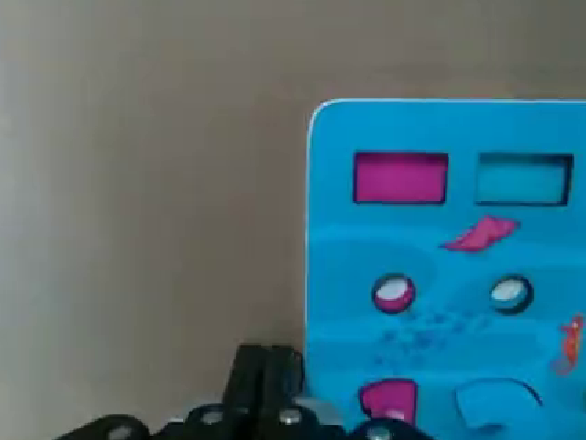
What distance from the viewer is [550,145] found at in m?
0.136

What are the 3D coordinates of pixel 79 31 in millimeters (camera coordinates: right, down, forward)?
(-56, -49, 137)

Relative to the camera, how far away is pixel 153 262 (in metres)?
0.154

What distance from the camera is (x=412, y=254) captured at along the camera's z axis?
5.69 inches

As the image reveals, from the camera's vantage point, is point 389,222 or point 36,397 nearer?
point 389,222

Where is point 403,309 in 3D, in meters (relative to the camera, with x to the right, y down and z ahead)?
(0.031, 0.025, 0.149)

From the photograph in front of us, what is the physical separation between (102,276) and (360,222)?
7.5 centimetres

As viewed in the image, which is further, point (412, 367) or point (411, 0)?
point (412, 367)

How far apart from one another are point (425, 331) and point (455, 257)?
0.91 inches

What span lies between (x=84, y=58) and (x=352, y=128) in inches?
2.86

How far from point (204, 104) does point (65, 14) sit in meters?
0.042

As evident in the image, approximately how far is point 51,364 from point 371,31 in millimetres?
134

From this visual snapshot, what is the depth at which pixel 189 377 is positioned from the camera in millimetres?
163

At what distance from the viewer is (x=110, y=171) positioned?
0.147 m

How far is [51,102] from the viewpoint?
14.2cm

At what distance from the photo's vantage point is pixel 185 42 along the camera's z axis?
0.450 feet

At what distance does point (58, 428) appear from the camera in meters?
0.169

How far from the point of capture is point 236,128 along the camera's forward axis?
0.143 metres

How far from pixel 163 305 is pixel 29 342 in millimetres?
43

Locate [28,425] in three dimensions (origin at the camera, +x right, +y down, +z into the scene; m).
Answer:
(-0.083, 0.064, 0.169)
